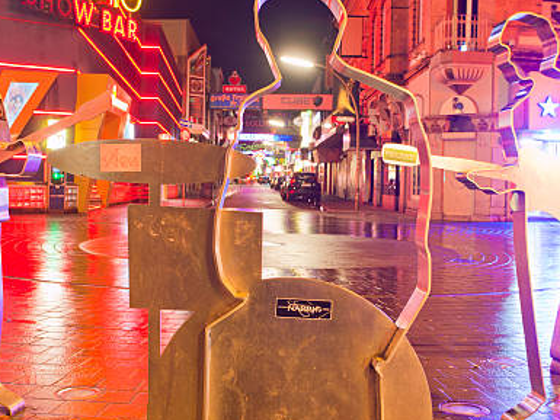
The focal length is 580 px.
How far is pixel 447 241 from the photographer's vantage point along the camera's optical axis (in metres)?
14.1

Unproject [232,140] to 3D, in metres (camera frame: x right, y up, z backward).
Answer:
(-0.21, 0.31, -2.54)

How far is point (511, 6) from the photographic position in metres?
20.2

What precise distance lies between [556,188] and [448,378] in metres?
1.66

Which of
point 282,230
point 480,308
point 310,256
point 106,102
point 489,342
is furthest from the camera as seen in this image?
point 282,230

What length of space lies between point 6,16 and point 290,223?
13.7 metres

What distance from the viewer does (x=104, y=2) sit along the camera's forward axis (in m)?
26.3

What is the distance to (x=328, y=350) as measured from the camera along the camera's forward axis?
245 cm

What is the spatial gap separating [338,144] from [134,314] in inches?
1392

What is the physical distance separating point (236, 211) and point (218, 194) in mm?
107

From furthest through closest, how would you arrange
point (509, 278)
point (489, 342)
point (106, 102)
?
1. point (509, 278)
2. point (489, 342)
3. point (106, 102)

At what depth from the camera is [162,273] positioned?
98.9 inches

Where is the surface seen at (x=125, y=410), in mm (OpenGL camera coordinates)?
(-958, -1243, -3597)

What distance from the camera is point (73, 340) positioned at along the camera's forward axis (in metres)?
5.11

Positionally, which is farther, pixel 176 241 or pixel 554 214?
pixel 554 214

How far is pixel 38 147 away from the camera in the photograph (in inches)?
149

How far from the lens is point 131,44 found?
1422 inches

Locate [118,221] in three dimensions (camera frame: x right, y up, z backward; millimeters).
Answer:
(-5329, -379, -18886)

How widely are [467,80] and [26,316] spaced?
17.5 m

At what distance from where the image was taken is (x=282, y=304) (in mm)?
2434

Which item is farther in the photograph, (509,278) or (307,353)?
(509,278)

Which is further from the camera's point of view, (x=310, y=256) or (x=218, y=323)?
(x=310, y=256)

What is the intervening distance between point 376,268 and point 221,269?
25.0ft
